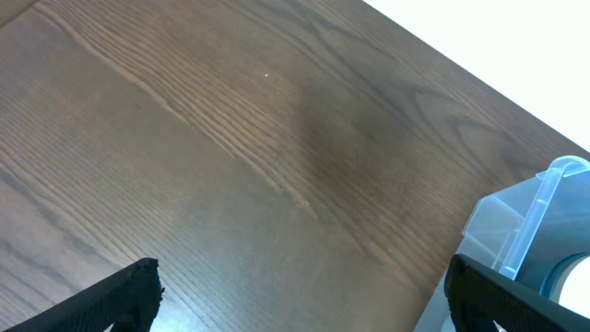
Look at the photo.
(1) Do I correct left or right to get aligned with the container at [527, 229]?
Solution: right
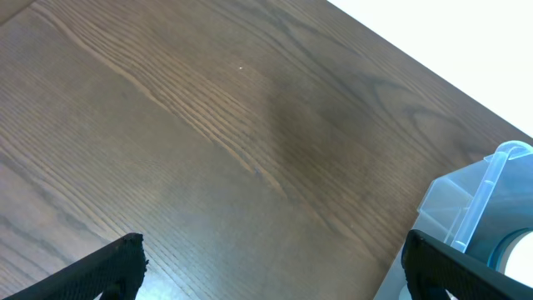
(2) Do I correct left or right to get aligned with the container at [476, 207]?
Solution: right
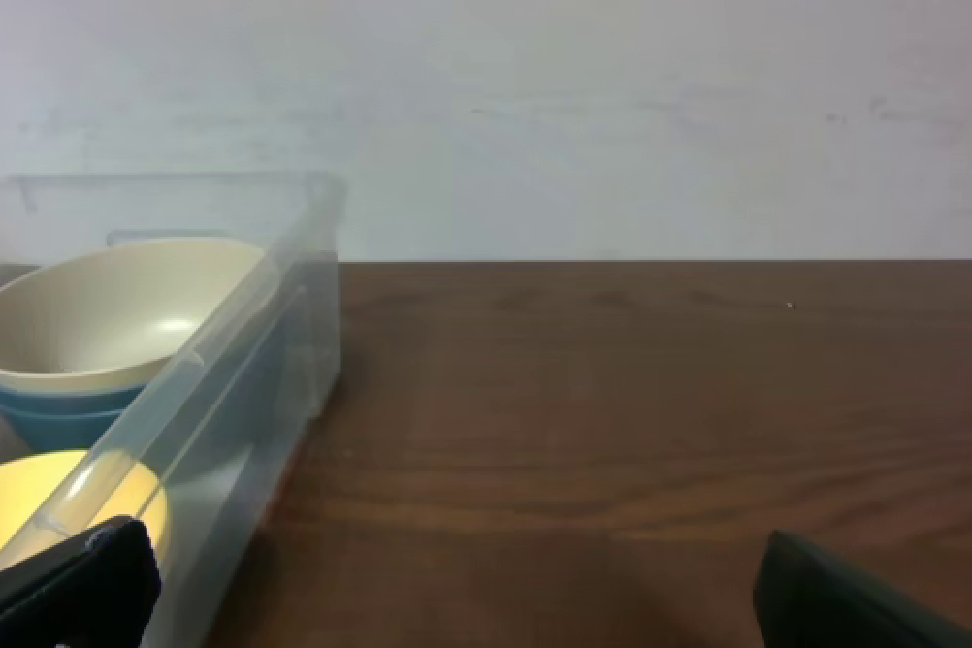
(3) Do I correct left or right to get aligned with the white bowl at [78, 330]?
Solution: left
